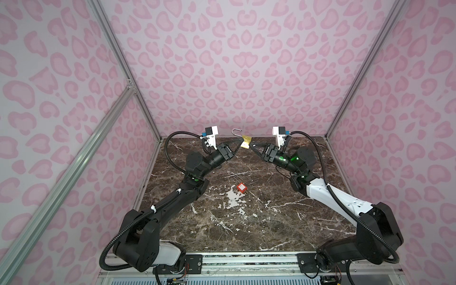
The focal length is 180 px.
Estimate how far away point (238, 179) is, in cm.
101.1
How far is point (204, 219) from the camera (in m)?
0.88
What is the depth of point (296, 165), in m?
0.61
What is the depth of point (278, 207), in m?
0.91
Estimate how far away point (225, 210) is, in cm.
89.9
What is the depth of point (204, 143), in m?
0.65
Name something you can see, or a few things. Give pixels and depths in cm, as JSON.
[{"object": "red safety padlock", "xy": [241, 187], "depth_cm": 96.0}]
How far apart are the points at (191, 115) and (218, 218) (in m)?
0.65
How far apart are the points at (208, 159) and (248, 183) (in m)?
0.42
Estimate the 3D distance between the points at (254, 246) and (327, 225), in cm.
36.9
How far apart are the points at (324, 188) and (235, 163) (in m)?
0.60
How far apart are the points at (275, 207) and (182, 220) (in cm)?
46.6
